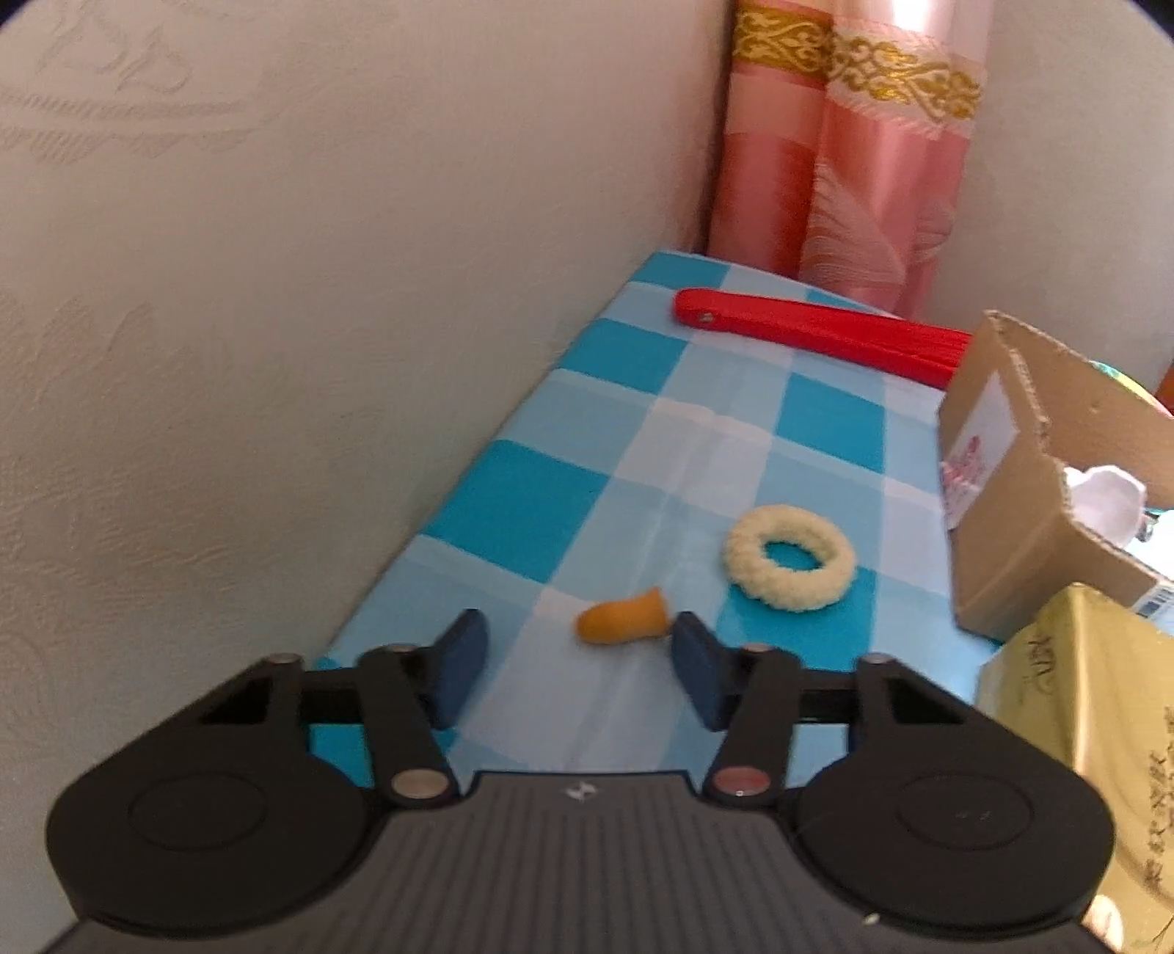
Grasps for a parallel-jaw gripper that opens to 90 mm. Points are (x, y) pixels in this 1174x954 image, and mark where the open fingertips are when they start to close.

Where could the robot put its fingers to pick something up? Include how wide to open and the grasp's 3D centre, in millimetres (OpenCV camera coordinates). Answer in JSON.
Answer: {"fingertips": [[766, 500], [806, 640]], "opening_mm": 60, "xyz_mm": [72, 25, 183]}

